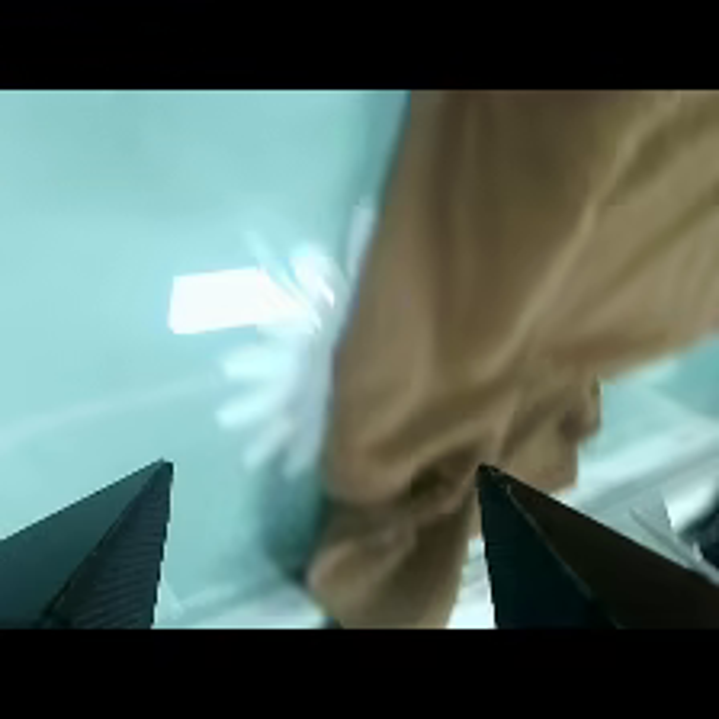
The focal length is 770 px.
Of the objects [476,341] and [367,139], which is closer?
[367,139]

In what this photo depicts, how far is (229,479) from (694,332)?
262 mm

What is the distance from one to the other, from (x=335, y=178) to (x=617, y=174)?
0.120 m

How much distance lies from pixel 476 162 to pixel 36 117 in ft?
0.435

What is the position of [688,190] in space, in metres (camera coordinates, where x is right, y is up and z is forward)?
(0.147, 0.075, 0.320)

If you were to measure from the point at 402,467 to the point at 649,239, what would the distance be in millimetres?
144

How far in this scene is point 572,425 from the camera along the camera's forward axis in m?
0.370

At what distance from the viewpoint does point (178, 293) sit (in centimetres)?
20.6

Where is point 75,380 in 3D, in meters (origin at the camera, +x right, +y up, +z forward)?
(-0.068, -0.002, 0.202)

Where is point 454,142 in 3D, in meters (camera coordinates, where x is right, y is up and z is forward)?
(0.036, 0.068, 0.230)

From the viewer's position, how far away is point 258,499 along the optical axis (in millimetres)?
278

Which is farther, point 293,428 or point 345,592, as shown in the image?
point 345,592

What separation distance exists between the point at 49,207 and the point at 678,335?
12.30 inches

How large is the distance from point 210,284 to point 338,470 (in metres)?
0.107

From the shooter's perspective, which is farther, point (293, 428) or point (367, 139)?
point (293, 428)

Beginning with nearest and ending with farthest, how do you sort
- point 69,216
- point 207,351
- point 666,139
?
point 69,216, point 207,351, point 666,139

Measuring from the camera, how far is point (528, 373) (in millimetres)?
310

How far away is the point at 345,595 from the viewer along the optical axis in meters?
0.339

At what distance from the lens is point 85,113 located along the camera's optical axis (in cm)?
16.6

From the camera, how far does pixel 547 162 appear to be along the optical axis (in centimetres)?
24.9

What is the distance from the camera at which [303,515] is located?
0.301 metres

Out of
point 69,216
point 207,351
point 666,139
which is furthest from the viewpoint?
point 666,139

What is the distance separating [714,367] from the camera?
0.477m
